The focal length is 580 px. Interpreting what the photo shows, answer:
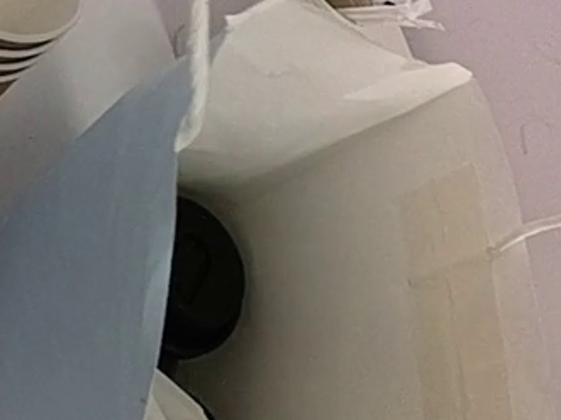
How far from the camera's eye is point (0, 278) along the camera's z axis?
0.278m

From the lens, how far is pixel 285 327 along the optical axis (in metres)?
0.277

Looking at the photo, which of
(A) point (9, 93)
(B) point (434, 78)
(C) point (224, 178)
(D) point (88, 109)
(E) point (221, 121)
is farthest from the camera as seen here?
(D) point (88, 109)

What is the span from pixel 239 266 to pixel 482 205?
0.130m

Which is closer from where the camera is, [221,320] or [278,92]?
[278,92]

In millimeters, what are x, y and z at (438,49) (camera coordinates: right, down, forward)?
(266, -261, 913)

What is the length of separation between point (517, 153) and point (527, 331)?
0.693 m

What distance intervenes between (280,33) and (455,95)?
0.263 ft

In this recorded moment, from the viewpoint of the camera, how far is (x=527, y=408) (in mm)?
192

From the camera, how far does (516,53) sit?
2.708ft

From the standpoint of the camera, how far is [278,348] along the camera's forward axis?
278 mm

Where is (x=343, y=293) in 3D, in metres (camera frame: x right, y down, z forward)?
(0.029, 0.037, 0.258)

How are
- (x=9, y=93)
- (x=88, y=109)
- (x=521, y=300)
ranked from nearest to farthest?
1. (x=521, y=300)
2. (x=9, y=93)
3. (x=88, y=109)

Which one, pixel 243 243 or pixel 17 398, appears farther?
pixel 243 243

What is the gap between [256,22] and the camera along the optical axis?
0.213 meters

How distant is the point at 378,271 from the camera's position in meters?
0.248

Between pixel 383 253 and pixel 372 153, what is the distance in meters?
0.047

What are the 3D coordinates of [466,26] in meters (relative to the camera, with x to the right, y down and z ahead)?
(0.309, -0.293, 0.878)

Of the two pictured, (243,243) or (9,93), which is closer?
(243,243)

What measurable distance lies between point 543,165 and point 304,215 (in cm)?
64.7

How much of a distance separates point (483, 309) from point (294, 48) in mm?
125

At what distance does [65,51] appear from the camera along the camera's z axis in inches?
16.44

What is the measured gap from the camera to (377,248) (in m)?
0.251
